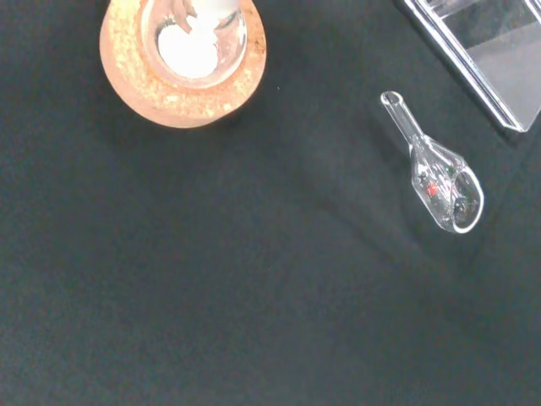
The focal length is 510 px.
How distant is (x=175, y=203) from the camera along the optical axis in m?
0.27

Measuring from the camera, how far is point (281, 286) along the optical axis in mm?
296

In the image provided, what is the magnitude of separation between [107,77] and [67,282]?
10.2 cm

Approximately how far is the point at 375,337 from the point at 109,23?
232mm

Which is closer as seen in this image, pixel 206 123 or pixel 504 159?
pixel 206 123

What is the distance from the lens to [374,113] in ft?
1.08

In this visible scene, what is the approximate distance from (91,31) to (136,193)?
82mm

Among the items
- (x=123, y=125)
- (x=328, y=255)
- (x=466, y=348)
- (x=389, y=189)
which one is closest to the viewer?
(x=123, y=125)

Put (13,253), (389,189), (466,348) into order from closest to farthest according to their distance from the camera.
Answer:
(13,253)
(389,189)
(466,348)

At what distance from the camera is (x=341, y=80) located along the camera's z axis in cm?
31.8

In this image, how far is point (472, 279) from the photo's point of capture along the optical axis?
359 mm

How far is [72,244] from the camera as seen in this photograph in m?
0.25

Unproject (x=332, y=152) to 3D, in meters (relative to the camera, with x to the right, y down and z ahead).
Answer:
(0.036, -0.031, 0.314)

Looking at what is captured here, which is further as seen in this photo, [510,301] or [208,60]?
[510,301]

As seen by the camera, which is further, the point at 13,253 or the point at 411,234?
the point at 411,234

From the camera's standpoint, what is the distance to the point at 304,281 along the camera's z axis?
0.991 ft

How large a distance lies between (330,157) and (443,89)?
0.10 meters

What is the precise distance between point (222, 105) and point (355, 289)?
0.462 feet

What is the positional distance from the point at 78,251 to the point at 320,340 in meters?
0.15

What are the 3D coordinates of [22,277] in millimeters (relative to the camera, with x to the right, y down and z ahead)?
(-114, 34, 238)

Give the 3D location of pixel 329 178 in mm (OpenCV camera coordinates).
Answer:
(34, -15, 312)

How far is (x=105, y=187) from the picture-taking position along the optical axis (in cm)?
25.5

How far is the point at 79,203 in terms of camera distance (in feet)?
0.82
